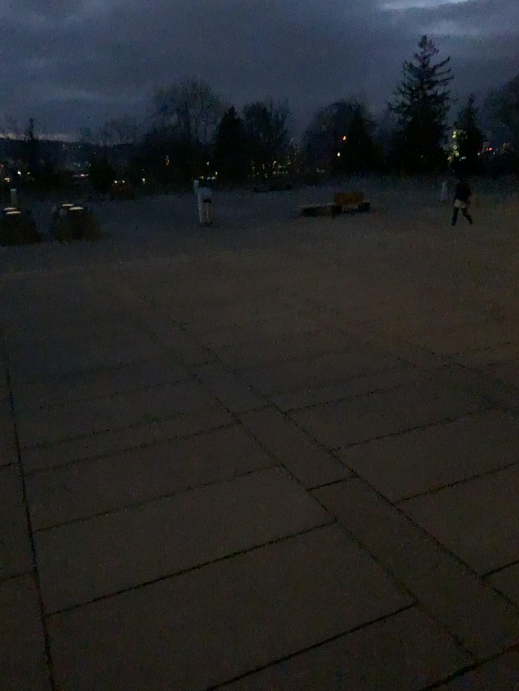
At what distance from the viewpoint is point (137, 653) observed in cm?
257

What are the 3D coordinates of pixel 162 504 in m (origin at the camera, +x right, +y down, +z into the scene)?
(-0.61, 1.05, 3.63)

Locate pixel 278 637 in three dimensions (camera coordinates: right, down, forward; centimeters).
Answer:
(9, 137, 263)

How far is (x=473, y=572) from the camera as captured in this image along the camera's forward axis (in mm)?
2975

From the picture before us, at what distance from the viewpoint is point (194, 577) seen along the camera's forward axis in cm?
300

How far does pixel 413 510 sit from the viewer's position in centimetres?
350

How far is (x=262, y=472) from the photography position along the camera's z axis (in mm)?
3988

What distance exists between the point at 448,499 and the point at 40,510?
2.55 m

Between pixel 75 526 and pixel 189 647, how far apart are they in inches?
46.0

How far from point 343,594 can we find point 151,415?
251cm

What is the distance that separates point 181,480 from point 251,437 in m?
0.77

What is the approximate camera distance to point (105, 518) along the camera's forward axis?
3502 mm

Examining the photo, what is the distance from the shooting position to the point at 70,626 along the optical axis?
271cm

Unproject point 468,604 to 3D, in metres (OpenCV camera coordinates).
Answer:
(1.01, 1.28, 2.77)

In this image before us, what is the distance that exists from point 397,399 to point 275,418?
1.07 metres

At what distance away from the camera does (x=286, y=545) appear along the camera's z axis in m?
3.23

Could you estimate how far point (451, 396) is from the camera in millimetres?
4926
